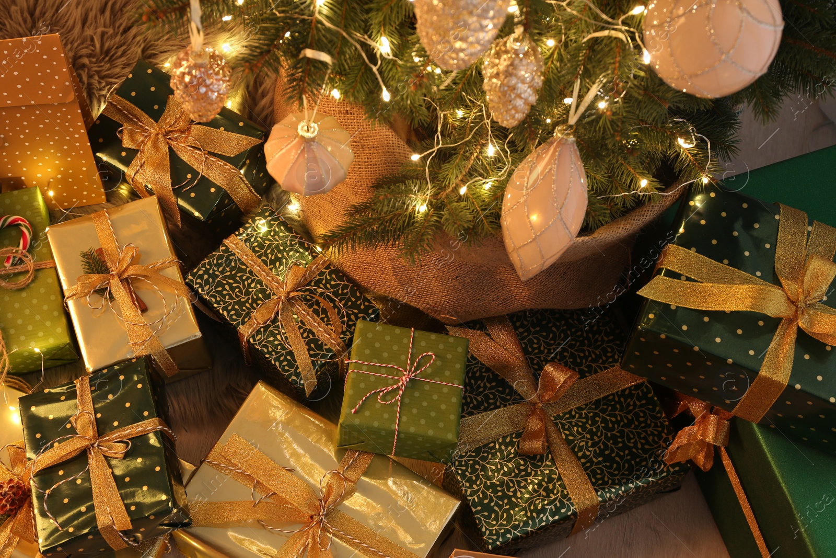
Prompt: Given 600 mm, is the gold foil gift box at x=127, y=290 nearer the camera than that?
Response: No

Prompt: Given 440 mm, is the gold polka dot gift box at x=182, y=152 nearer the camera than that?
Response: No

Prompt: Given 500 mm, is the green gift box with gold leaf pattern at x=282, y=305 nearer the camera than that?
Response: No

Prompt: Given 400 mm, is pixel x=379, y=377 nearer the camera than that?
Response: No

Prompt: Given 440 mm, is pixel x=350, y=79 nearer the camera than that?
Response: No

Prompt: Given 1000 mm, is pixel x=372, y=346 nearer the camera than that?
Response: Yes

